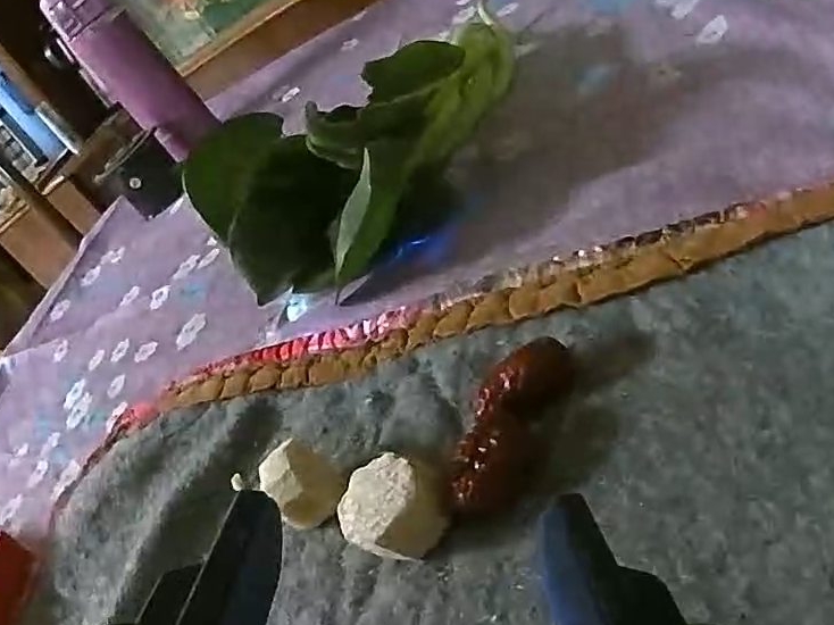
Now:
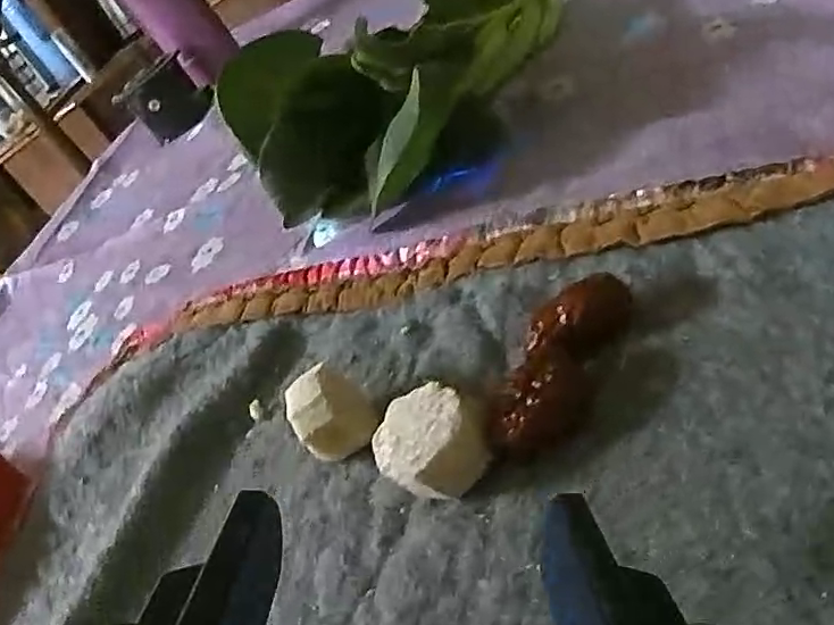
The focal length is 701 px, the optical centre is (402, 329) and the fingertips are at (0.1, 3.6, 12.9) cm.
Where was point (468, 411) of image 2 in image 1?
[423, 479]
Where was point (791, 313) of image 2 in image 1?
[724, 361]
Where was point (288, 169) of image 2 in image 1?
[258, 248]
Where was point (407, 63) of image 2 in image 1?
[359, 142]
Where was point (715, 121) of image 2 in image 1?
[662, 167]
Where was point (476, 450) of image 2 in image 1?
[432, 516]
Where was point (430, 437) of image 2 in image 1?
[387, 505]
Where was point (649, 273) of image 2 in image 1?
[590, 332]
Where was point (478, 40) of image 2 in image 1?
[429, 110]
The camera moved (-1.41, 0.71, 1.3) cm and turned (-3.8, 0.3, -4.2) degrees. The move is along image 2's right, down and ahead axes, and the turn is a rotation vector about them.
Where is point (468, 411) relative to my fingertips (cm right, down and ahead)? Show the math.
In image 1: (423, 479)
Lens distortion: small
Without the rotation = (423, 479) rotated by (3.8, -0.3, 4.2) degrees = (410, 432)
Parallax in x = 410 − 468 = -58 px
Pixels from centre = 410 − 402 = 8 px
Depth = (focal length × move right − pixels from centre × move ahead) ÷ parallax = (701 × (-1.41) − 8 × 1.3) ÷ (-58) = (-988.41 − 10.4) ÷ (-58) = -998.81 ÷ (-58) = 17.2 cm
Right of the camera = (x − centre x) × depth ÷ focal length = (468 − 402) × 17.2 ÷ 701 = 1.6 cm
Down from the camera = (y − centre y) × depth ÷ focal length = (411 − 329) × 17.2 ÷ 701 = 2.0 cm
Offset = (right, down, depth) − fingertips = (1.6, 2.0, 17.2) − (0.1, 3.6, 12.9) = (1.5, -1.6, 4.3) cm
Would the fingertips close on that exact spot? no
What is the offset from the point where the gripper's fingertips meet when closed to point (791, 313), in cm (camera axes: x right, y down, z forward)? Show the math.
In image 1: (724, 361)
Lens distortion: too large to triangulate
Depth by eye ≈ 15.3 cm
Right of the camera ≈ 9.5 cm
Down from the camera ≈ -0.4 cm
Offset = (right, down, depth) − fingertips = (9.5, -0.4, 15.3) − (0.1, 3.6, 12.9) = (9.4, -4.0, 2.4) cm
Would the fingertips close on that exact spot? no
